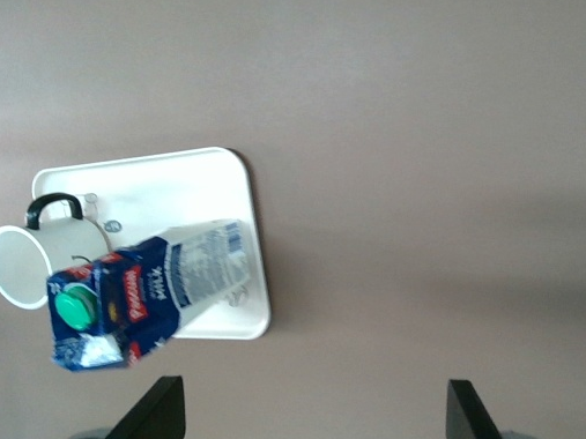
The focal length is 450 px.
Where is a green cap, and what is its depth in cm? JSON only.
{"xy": [75, 304], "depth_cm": 32.3}
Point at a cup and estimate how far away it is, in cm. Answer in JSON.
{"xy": [24, 254], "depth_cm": 53.0}
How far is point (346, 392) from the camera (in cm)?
50.3
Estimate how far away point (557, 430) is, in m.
0.441
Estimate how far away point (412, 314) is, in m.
0.459
